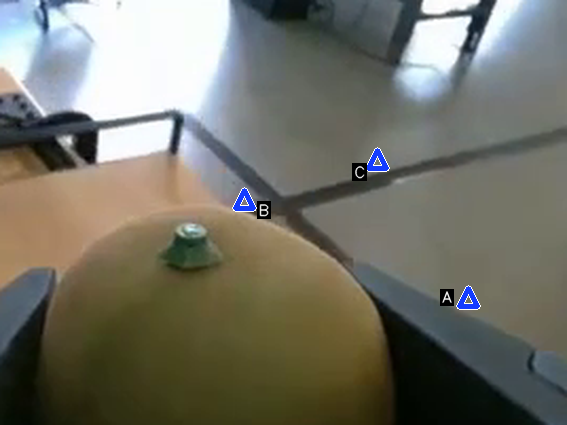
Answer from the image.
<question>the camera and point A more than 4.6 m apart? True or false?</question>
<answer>false</answer>
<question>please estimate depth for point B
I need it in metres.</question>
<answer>Maybe 2.18 m.</answer>
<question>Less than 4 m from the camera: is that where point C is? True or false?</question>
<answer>true</answer>
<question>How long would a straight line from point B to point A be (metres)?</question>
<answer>Straight line: 0.69 m.</answer>
